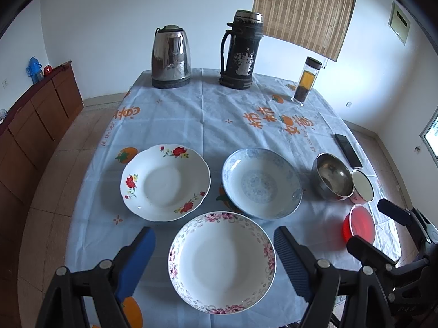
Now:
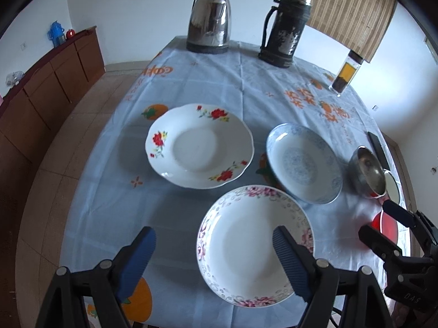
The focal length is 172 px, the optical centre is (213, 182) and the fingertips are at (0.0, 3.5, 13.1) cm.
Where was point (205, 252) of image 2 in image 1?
[177, 271]
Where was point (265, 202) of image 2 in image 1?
[225, 225]
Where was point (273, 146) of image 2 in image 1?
[230, 174]
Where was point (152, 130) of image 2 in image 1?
[124, 174]
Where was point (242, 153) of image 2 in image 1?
[201, 185]
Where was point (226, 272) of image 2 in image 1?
[197, 287]
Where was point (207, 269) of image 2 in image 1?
[181, 285]
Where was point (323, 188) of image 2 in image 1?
[283, 202]
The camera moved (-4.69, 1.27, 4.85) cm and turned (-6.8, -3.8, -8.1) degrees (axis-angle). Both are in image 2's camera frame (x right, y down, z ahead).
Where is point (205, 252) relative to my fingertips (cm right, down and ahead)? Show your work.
In image 1: (177, 271)
Lens distortion: too large to triangulate
Estimated depth ≈ 21.1 cm
Right of the camera ≈ -1.1 cm
Down from the camera ≈ 9.1 cm
Offset = (right, down, depth) - fingertips = (-1.1, 9.1, 21.1) - (0.0, 3.5, 13.1) = (-1.1, 5.6, 8.0) cm
Between the fingers? no
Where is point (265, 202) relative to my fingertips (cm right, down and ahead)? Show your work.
In image 1: (225, 225)
Lens distortion: small
Corrected for the turn = (225, 225) rotated by (6.8, 3.8, 8.1) degrees = (231, 206)
Parallax in x = 231 - 265 = -34 px
Pixels from centre = 231 - 213 = 18 px
Depth = (focal length × move right - pixels from centre × move ahead) / parallax = (172 × (-4.69) - 18 × 4.85) / (-34) = (-806.68 - 87.3) / (-34) = -893.98 / (-34) = 26.3 cm
Right of the camera ≈ 8.2 cm
Down from the camera ≈ 3.3 cm
Offset = (right, down, depth) - fingertips = (8.2, 3.3, 26.3) - (0.0, 3.5, 13.1) = (8.2, -0.2, 13.2) cm
Between the fingers? no
